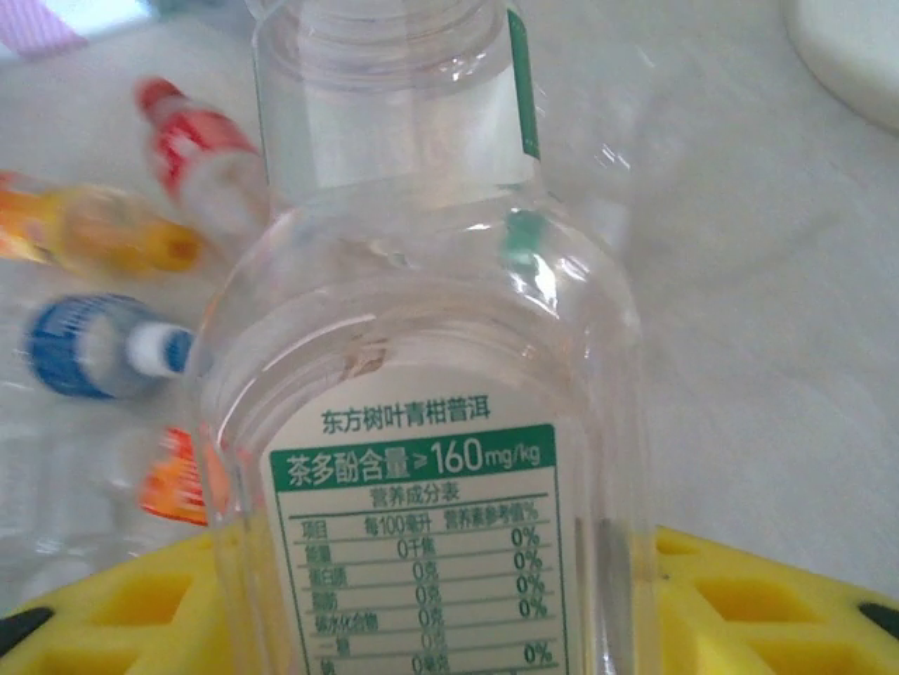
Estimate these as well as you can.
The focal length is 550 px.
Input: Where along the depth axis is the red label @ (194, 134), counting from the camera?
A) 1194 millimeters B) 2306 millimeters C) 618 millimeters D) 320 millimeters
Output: D
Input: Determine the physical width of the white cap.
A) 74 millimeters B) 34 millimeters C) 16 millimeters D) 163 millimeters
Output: B
